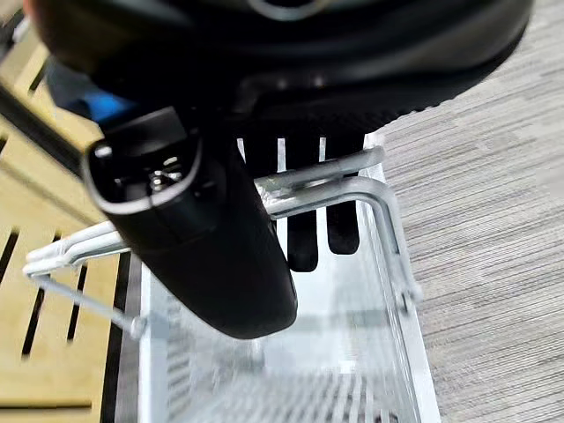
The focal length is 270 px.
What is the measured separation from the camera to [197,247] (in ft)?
0.20

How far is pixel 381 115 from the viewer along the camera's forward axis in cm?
6.4

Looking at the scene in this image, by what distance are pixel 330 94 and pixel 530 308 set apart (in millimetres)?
716

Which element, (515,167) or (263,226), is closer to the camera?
(263,226)

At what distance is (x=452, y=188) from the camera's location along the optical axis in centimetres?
71.1

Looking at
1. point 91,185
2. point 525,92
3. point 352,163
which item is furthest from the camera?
point 525,92

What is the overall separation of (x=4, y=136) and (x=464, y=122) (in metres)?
1.24

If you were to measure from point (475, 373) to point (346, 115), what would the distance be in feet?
2.15

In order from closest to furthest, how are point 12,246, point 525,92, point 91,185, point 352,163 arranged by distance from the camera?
1. point 91,185
2. point 352,163
3. point 12,246
4. point 525,92

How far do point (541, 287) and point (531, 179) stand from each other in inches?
11.07

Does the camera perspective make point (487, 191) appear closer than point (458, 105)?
Yes

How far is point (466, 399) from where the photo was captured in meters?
0.49

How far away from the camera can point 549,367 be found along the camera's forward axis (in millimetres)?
475

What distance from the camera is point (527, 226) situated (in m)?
0.61

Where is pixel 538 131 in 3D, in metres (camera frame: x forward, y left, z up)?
(0.714, -0.702, 0.236)

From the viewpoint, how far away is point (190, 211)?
0.179ft

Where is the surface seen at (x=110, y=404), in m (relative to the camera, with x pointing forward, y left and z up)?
(0.649, 0.421, -0.459)

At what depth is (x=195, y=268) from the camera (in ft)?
0.21

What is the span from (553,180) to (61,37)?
921mm

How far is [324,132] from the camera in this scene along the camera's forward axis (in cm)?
8.0

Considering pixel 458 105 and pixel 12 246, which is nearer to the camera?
pixel 12 246

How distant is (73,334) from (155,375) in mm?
539

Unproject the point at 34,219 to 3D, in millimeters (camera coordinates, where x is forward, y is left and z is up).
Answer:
(630, 588, -4)
